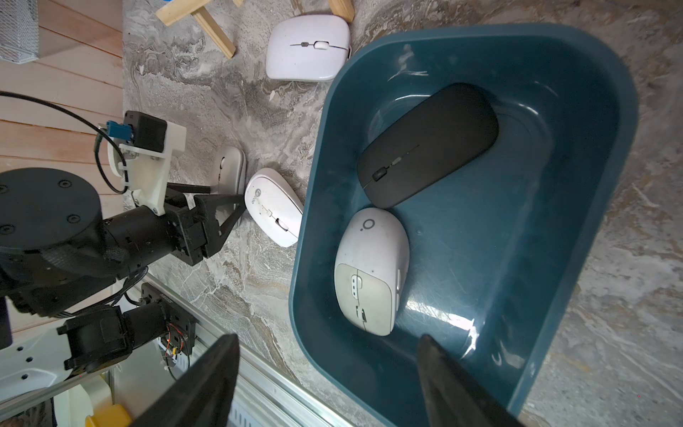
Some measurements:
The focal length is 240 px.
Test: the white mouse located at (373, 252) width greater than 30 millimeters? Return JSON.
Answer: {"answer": true}
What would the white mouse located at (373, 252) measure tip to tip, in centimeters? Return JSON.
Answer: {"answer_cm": 10.5}
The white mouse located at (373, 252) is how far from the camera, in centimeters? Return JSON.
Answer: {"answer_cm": 20.4}
